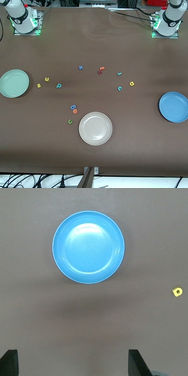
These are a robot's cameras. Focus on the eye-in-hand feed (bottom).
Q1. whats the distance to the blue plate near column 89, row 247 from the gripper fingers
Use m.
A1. 0.402

